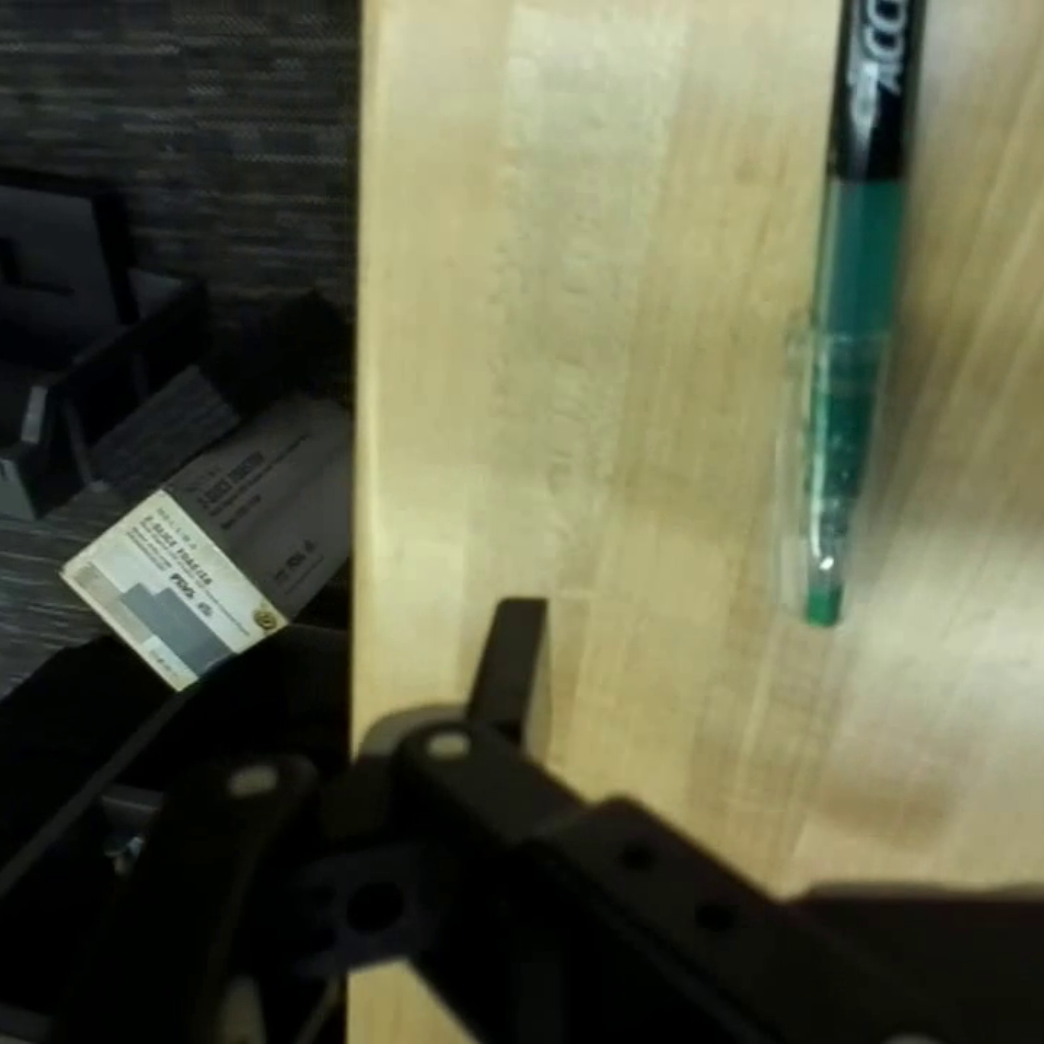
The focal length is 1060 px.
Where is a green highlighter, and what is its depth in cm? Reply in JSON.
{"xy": [844, 338], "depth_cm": 16.3}
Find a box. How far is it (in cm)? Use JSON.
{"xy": [219, 556], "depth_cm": 118.1}
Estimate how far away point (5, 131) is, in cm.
136.7
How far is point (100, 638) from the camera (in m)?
1.777
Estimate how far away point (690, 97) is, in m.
0.162
